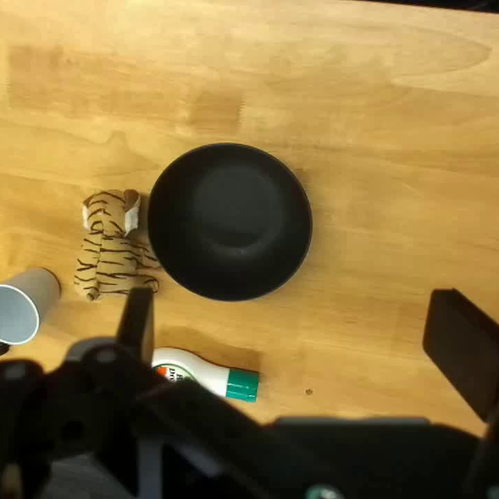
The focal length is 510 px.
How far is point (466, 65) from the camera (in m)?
0.491
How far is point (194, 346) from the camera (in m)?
0.657
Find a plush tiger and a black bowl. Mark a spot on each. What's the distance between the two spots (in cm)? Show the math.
Plush tiger: at (116, 258), depth ≈ 55.3 cm
Black bowl: at (229, 210), depth ≈ 58.1 cm
Offset in the image plane ≈ 13.7 cm
Depth offset = 58.1 - 55.3 = 2.8 cm
Distance = √(offset in the image plane² + depth offset²) = √(13.7² + 2.8²) = 14.0 cm
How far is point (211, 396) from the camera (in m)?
0.094
